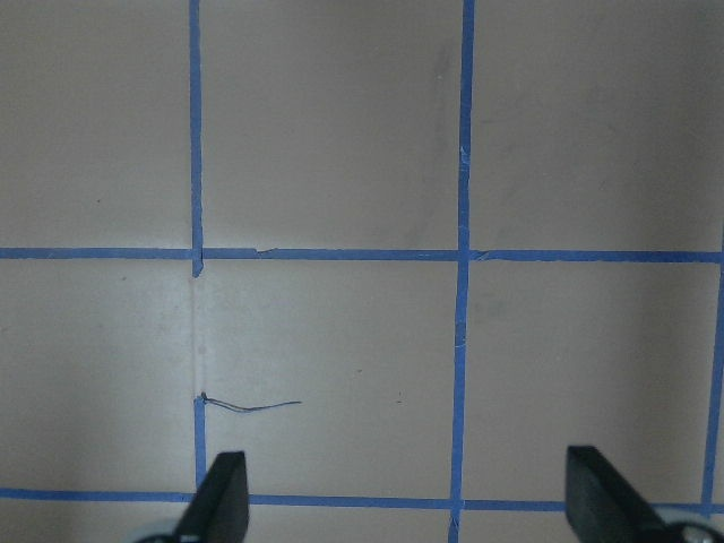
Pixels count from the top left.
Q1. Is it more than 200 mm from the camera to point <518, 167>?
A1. yes

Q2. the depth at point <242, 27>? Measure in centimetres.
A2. roughly 46.5 cm

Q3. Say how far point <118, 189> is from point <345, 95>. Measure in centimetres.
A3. roughly 22.6 cm

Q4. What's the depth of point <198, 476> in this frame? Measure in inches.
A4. roughly 20.0 in

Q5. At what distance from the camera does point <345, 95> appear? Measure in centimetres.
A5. roughly 46.8 cm

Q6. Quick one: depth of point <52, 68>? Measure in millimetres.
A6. roughly 473 mm

